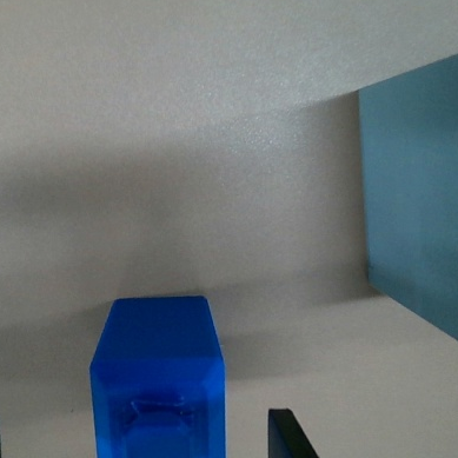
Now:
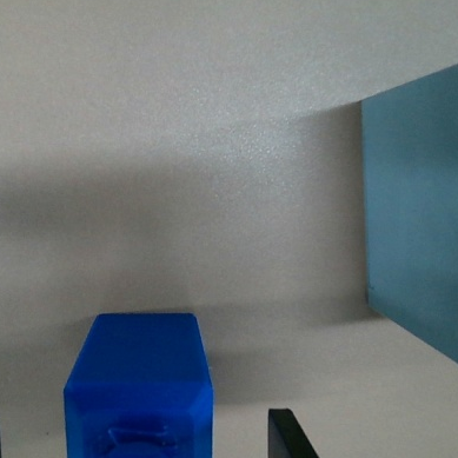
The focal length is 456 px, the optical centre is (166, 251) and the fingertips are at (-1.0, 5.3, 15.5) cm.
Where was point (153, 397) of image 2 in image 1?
[171, 372]
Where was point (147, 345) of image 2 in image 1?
[163, 326]
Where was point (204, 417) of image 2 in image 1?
[217, 389]
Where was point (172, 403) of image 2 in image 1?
[188, 377]
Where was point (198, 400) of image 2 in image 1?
[211, 374]
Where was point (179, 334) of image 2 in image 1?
[192, 316]
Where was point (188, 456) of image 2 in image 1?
[204, 423]
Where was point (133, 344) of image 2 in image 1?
[150, 325]
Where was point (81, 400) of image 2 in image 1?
[105, 377]
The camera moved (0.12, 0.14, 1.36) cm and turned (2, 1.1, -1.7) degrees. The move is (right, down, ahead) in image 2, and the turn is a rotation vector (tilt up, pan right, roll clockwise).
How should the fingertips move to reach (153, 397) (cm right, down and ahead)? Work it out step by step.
In image 1: (171, 372)
Lens distortion: small
With the camera's turn undone = (171, 372) rotated by (-2, -1.1, 1.7) degrees = (158, 389)
Parallax in y = 389 − 397 = -8 px, too small to triangulate
Depth by eye ≈ 13.7 cm
Right of the camera = (x − centre x) × depth / focal length = (153 − 166) × 13.7 / 456 = -0.4 cm
Down from the camera = (y − centre y) × depth / focal length = (397 − 251) × 13.7 / 456 = 4.4 cm
From the fingertips = (right, down, depth) − fingertips = (-0.4, 4.4, 13.7) − (-1.0, 5.3, 15.5) = (0.6, -0.9, -1.8) cm
Would the fingertips close on that exact spot? maybe
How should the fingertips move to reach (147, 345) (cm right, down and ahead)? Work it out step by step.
In image 1: (163, 326)
Lens distortion: small
With the camera's turn undone = (163, 326) rotated by (-2, -1.1, 1.7) degrees = (152, 342)
Parallax in x = 152 − 147 = 5 px, too small to triangulate
Depth by eye ≈ 16.9 cm
Right of the camera = (x − centre x) × depth / focal length = (147 − 166) × 16.9 / 456 = -0.7 cm
Down from the camera = (y − centre y) × depth / focal length = (345 − 251) × 16.9 / 456 = 3.5 cm
From the fingertips = (right, down, depth) − fingertips = (-0.7, 3.5, 16.9) − (-1.0, 5.3, 15.5) = (0.3, -1.8, 1.4) cm
Would the fingertips close on that exact spot? no
